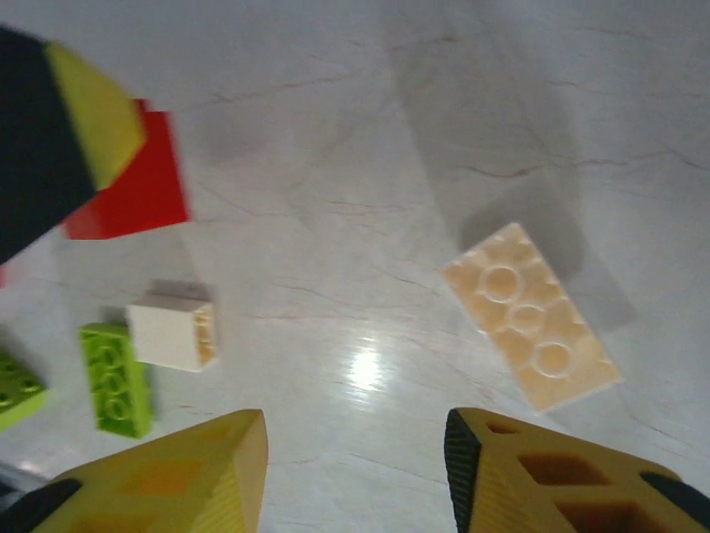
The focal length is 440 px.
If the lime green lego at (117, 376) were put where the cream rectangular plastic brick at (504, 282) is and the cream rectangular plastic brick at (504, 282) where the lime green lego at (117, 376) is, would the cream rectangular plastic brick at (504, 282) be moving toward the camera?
no

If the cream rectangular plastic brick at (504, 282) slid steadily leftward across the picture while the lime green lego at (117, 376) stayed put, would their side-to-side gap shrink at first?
yes

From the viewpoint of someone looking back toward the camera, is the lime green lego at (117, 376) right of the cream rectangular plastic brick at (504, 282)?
yes

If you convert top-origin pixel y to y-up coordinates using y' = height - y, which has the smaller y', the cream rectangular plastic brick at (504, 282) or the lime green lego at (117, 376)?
the lime green lego

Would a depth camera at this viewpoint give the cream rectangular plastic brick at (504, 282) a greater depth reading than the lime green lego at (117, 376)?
no

